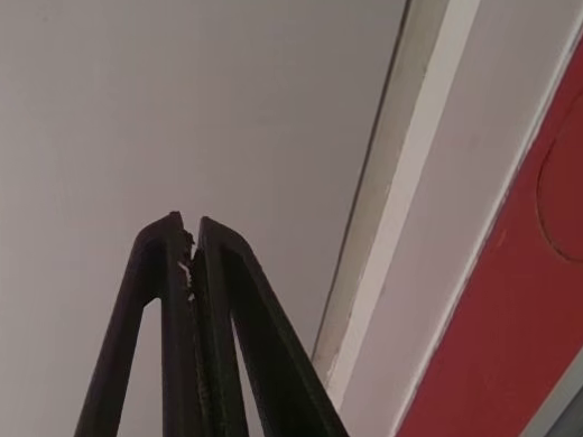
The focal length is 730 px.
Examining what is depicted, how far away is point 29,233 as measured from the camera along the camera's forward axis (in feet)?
2.25

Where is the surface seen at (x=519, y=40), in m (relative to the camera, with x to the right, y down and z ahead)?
(0.165, -0.131, 0.608)

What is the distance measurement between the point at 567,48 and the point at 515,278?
0.20 metres

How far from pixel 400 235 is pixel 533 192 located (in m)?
0.12

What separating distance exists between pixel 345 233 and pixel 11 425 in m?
0.52

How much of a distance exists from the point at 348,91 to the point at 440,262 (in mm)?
211

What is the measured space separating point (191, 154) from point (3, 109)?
170mm

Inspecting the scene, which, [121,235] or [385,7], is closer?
[385,7]

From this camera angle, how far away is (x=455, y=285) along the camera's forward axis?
0.78m

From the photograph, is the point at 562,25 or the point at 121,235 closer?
the point at 562,25

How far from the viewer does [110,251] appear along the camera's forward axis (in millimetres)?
722

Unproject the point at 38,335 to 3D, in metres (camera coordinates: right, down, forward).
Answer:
(-0.288, 0.134, 0.796)

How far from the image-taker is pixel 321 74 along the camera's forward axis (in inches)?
24.92

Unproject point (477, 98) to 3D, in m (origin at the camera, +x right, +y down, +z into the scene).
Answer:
(0.142, -0.094, 0.637)

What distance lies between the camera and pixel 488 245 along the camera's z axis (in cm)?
73.4

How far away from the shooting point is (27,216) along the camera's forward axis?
67.3 centimetres

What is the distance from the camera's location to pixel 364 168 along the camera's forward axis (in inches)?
28.06

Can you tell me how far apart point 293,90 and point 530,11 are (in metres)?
0.18

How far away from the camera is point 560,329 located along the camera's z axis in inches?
25.22

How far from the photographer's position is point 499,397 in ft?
2.39
